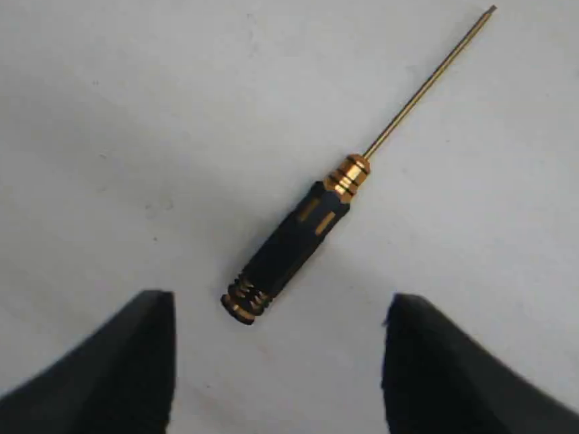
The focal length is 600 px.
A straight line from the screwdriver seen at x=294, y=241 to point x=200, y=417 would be 9.2cm long.
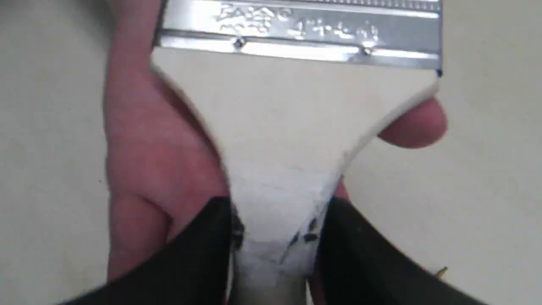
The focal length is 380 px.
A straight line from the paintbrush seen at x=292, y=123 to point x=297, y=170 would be 1.3cm long.
